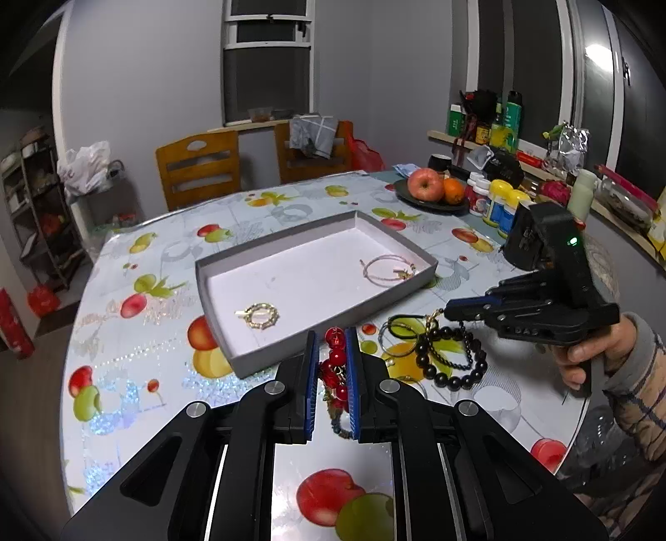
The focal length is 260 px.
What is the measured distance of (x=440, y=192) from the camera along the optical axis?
531 mm

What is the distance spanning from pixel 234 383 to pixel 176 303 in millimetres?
163

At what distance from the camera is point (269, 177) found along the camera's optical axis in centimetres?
135.7

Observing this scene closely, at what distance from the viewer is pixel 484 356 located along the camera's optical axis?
0.781 ft

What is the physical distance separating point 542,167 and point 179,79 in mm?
1620

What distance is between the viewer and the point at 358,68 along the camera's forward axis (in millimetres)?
1182

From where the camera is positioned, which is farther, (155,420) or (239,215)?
(239,215)

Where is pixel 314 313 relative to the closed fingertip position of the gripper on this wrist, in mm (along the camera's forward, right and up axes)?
(176, -22, -11)

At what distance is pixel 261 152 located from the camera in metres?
1.25

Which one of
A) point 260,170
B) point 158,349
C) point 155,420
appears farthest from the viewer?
point 260,170

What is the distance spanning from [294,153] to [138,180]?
849mm

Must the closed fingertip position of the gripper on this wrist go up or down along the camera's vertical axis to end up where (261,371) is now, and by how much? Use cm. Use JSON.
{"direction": "down", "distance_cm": 6.3}

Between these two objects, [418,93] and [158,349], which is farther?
[418,93]

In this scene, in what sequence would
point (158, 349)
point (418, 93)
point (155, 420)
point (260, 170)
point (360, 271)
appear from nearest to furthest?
point (155, 420), point (158, 349), point (360, 271), point (418, 93), point (260, 170)

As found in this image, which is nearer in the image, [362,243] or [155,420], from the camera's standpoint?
[155,420]

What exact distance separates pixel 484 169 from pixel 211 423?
74.8 centimetres

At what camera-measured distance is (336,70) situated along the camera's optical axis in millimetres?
1148

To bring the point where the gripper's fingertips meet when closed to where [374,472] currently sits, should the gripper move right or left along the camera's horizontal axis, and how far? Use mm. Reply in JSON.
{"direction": "right", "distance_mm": 34}

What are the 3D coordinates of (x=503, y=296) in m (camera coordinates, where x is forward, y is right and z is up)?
(0.233, 0.183, -0.023)

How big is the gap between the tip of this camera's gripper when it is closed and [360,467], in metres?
0.13

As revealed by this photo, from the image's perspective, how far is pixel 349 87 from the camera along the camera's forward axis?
124.6 centimetres

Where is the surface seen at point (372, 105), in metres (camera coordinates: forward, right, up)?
(1.325, 0.244, 1.050)

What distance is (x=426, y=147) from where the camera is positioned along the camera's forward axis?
1105mm

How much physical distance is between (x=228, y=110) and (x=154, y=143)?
435mm

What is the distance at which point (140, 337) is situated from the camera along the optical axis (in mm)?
259

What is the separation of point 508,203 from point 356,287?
40.3 centimetres

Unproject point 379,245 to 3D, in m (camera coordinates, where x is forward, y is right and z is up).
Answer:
(0.429, 0.079, 0.050)
